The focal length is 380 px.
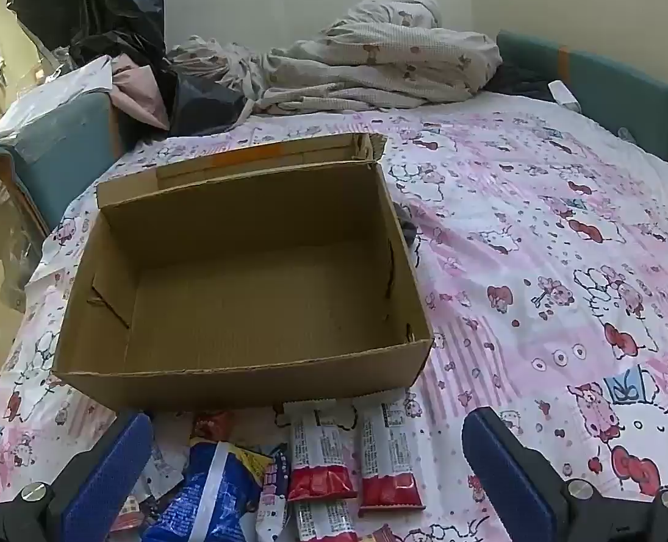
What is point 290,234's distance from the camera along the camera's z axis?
395 millimetres

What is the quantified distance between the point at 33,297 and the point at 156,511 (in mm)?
453

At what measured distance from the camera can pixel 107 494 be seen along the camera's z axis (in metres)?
0.066

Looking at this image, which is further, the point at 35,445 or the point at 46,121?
the point at 46,121

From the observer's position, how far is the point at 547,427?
24.5 centimetres

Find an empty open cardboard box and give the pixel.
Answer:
[388, 259]

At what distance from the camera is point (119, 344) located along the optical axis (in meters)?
0.330

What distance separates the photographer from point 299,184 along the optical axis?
34.5 cm

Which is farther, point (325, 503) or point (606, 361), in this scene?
point (606, 361)

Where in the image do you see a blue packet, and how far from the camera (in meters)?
(202, 503), 0.192 meters

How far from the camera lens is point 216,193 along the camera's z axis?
1.110ft

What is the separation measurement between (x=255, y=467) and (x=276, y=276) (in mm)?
200

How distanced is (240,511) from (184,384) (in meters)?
0.096

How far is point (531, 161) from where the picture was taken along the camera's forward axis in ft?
2.089

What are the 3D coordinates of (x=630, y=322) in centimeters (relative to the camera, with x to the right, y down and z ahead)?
(32.1, 4.5, 30.9)

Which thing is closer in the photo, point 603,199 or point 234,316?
point 234,316

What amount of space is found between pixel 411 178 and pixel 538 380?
39.3cm

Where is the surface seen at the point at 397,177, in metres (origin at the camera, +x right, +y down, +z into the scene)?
(0.103, -0.152, 0.592)

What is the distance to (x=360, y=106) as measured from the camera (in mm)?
961
